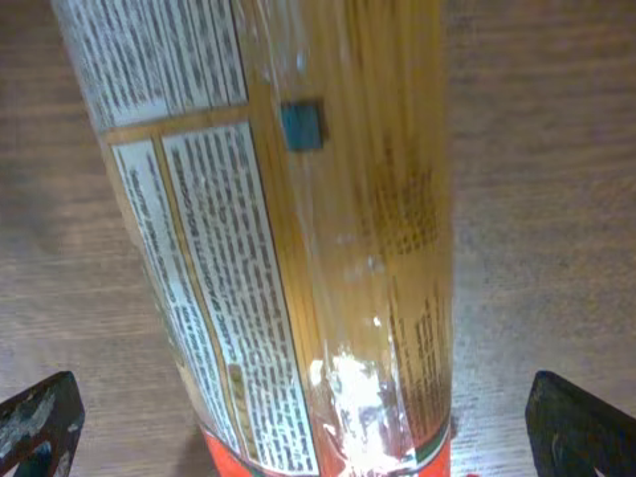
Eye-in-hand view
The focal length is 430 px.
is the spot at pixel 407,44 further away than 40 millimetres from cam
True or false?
True.
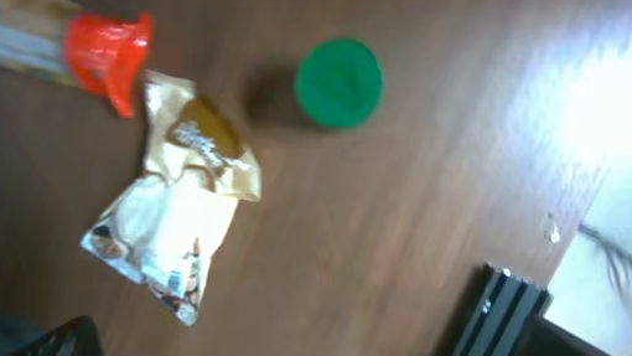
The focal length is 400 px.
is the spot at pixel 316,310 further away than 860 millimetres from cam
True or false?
False.
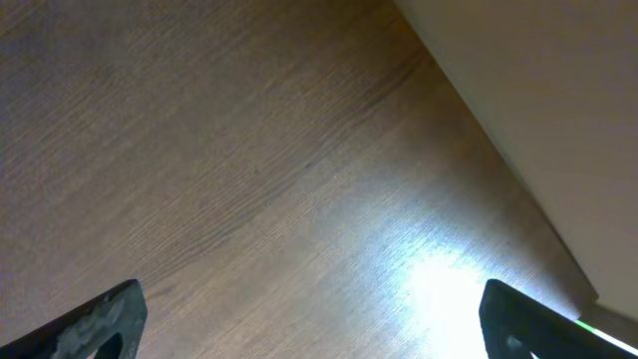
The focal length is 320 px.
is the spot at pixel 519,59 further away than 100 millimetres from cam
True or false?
True.
